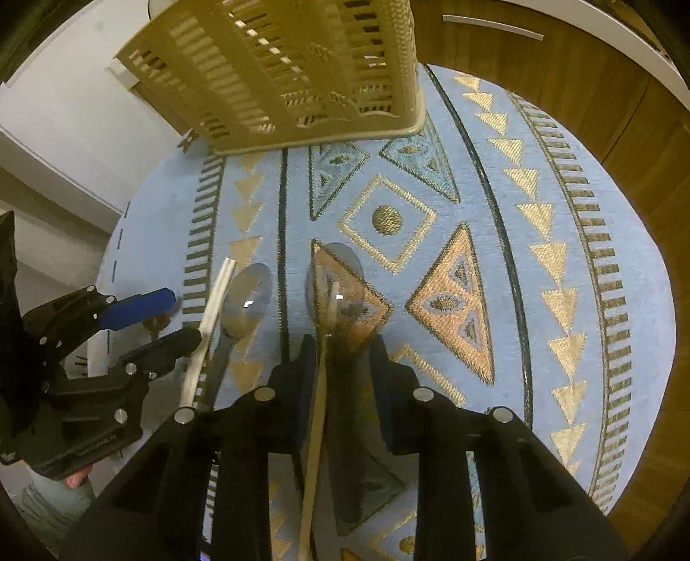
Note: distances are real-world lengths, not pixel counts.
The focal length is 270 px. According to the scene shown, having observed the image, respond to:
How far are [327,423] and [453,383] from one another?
0.237 feet

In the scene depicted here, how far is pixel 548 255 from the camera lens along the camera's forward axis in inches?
4.82

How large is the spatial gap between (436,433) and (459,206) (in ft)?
0.42

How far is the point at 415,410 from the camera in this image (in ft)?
0.24

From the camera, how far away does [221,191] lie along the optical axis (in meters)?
0.20

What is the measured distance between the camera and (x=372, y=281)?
14.7cm

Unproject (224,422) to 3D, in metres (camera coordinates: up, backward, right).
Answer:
(-0.042, -0.066, -0.036)

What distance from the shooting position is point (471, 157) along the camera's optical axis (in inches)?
5.83

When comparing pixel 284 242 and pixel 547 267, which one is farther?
pixel 284 242

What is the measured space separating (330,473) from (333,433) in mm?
28

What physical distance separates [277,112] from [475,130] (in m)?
0.14

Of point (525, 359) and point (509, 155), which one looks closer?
point (525, 359)

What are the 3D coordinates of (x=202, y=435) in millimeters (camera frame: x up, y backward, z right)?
(-47, -63, -43)

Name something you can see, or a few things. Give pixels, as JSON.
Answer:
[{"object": "single chopstick", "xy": [319, 388]}]

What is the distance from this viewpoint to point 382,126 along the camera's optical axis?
0.525 feet

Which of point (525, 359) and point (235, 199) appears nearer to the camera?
point (525, 359)

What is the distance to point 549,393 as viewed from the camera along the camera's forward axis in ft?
0.34

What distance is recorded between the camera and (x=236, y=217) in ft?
0.61
